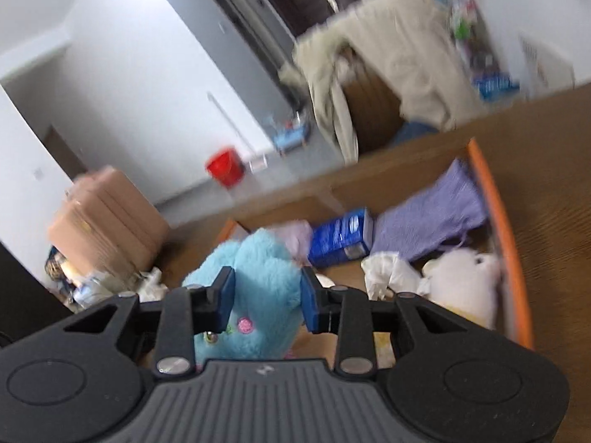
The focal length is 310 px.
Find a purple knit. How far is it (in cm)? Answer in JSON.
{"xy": [433, 222], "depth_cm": 25.9}
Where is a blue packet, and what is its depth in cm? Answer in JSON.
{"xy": [341, 238], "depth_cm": 33.4}
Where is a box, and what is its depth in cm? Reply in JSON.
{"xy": [504, 234], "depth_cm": 16.8}
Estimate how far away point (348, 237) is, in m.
0.328
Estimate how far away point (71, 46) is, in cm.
270.9
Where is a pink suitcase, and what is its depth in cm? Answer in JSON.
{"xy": [107, 230], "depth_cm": 57.7}
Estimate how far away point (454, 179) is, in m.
0.256
